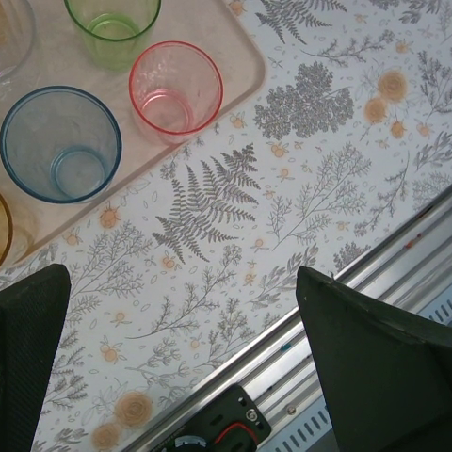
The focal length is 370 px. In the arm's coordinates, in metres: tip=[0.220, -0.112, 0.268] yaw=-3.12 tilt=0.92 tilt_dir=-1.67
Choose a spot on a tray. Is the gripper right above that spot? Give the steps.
Tray: pixel (234, 42)
Spot straight below the gripper: (146, 254)
Error right in the picture ≈ 0.099 m
Error up in the picture ≈ 0.244 m
Picture right, in the arm's axes = (cos(yaw), sin(yaw)) = (cos(-3.12), sin(-3.12)) = (-1.000, -0.022)
Picture up, in the arm's axes = (-sin(yaw), cos(yaw)) = (0.022, -1.000)
Move = error right · picture right + error up · picture up = 0.099 · (-1.000, -0.022) + 0.244 · (0.022, -1.000) = (-0.094, -0.246) m
New position = tip + move = (0.220, -0.112) + (-0.094, -0.246) = (0.126, -0.358) m
Distance to move = √((-0.094)² + (-0.246)²) = 0.263 m
Lined up (within 0.02 m)? 0.263 ≥ 0.02, so no
